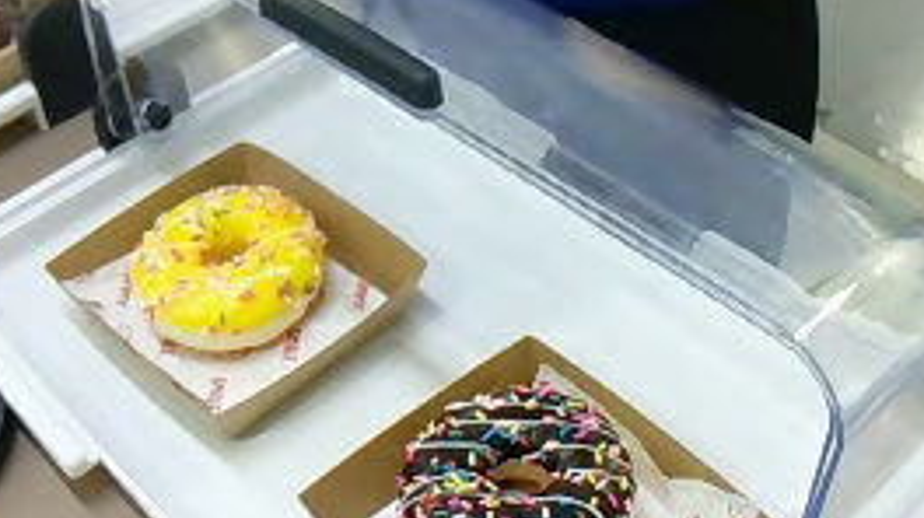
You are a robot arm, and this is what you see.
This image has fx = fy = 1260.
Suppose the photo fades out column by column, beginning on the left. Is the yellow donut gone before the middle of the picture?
yes
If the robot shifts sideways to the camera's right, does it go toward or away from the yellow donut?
away from
